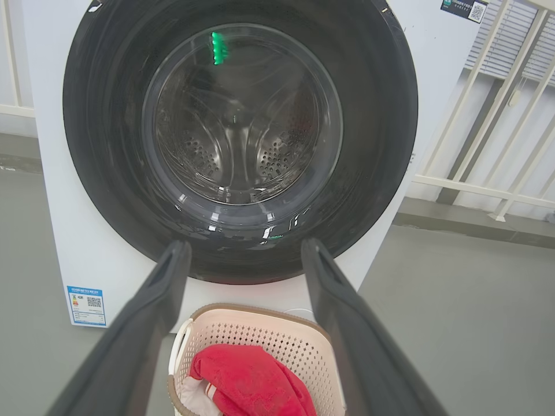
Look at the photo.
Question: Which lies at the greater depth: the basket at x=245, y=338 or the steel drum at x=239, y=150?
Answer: the basket

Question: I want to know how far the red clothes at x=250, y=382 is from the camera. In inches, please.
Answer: around 18.1 in

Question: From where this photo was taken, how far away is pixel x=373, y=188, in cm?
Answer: around 44.8 cm

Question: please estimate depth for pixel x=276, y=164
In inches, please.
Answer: around 18.8 in

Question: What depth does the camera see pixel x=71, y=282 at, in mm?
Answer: around 496 mm

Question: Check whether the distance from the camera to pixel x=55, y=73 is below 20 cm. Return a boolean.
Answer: false

